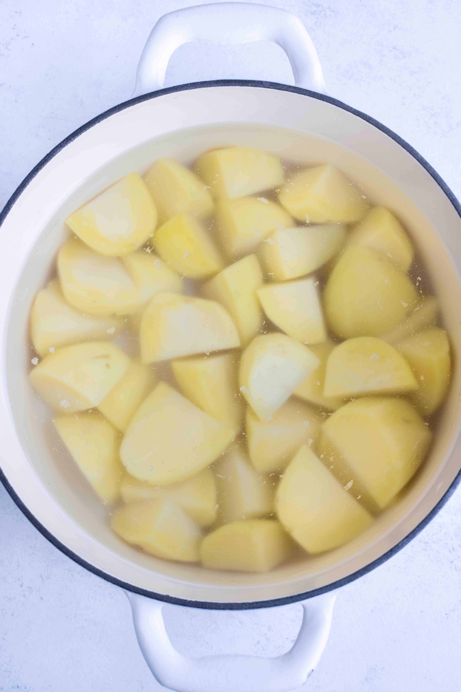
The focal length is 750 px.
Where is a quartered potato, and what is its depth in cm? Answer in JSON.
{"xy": [374, 448], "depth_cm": 37.9}
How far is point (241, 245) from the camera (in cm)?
40.0
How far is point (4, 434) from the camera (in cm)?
38.9
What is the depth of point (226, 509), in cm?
38.9
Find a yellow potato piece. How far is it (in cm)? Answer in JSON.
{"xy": [171, 439], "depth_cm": 38.4}
